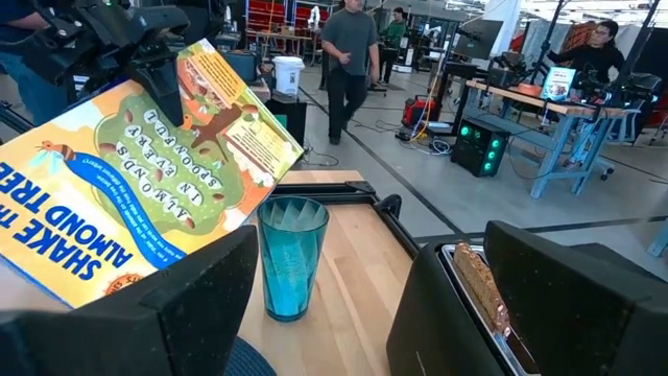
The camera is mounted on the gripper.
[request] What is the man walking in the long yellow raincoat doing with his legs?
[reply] The man walking isn't wearing a yellow raincoat; he has on a grey T-shirt and dark trousers, and he is taking a step.
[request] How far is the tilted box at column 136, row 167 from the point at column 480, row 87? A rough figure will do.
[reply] about 367 centimeters
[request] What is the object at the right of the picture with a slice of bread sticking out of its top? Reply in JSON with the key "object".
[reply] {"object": "toaster"}
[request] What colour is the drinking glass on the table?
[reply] The drinking glass is teal blue.
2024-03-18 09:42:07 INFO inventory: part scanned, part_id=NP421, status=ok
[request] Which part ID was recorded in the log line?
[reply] The recorded part ID was NP421.
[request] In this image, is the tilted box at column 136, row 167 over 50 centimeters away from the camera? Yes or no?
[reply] no
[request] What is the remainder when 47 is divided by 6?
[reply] The remainder is 5.
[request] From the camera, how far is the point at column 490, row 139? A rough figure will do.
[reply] about 317 centimeters
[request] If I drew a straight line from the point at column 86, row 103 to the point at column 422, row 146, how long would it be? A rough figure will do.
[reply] about 387 centimeters
